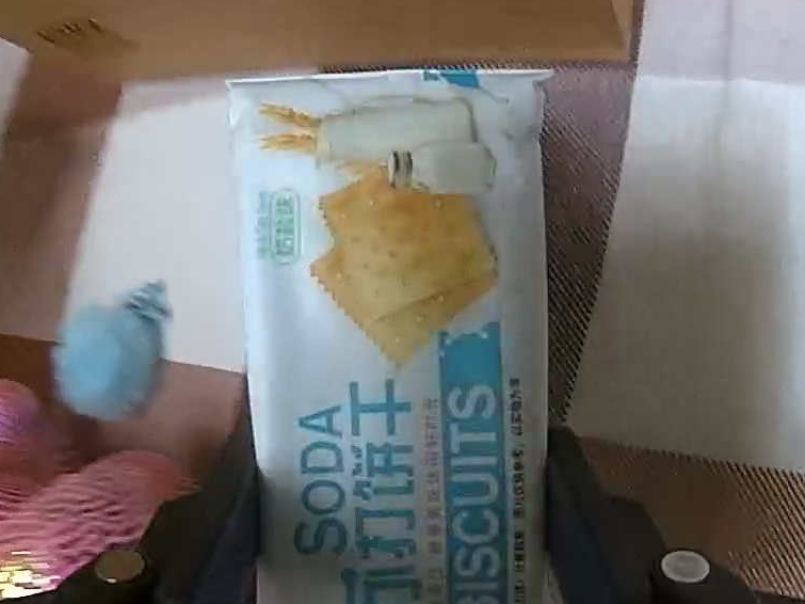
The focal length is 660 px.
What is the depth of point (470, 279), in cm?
10.6
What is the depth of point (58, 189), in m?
0.24
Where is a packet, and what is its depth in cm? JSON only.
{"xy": [402, 370], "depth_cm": 10.5}
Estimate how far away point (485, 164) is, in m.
0.11
